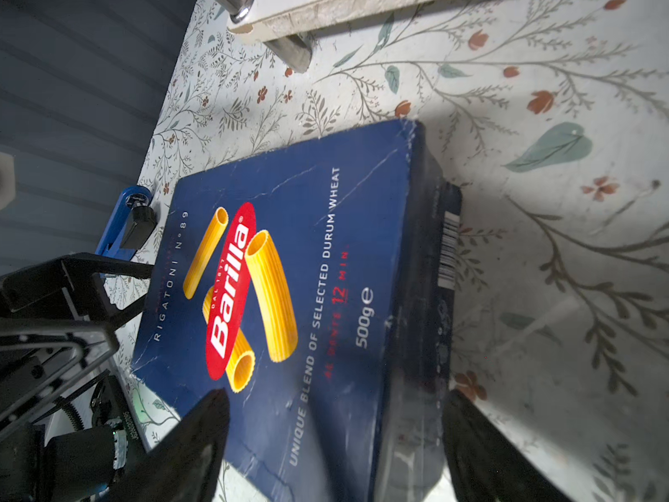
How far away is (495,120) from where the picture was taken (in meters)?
0.151

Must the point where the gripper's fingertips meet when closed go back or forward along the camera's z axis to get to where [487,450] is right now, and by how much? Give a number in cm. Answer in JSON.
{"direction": "back", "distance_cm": 2.8}

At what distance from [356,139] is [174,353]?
0.158m

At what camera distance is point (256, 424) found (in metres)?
0.119

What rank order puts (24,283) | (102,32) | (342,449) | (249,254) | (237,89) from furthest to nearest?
1. (102,32)
2. (237,89)
3. (24,283)
4. (249,254)
5. (342,449)

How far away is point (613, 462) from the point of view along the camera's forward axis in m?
0.107

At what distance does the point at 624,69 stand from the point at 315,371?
179 mm

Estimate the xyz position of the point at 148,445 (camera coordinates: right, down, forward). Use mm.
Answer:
(-204, 200, 313)

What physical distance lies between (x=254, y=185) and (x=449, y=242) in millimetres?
105

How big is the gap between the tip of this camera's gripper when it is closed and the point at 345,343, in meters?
0.019

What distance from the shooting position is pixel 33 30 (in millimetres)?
385

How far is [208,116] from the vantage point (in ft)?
1.178

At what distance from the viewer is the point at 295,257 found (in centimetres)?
12.4

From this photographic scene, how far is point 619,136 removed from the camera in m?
0.120

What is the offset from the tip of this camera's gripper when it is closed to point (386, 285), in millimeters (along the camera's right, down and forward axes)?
(18, -38, 0)

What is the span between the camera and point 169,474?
0.064 metres

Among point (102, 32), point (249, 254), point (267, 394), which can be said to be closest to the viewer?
point (267, 394)

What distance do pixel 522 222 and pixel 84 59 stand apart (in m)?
0.619

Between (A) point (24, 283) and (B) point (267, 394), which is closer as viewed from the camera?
(B) point (267, 394)

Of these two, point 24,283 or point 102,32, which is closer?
point 24,283

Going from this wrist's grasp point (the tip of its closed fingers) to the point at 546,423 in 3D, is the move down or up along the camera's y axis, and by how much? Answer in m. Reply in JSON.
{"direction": "down", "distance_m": 0.020}

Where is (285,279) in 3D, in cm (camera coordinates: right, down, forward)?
(-2.2, 1.2, 12.5)

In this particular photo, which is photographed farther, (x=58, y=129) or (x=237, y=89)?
(x=58, y=129)

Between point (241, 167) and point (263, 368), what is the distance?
0.106 meters

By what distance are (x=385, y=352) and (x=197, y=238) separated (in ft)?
0.481

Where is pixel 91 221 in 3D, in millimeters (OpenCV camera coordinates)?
(-431, -50, 499)

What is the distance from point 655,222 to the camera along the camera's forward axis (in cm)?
11.0
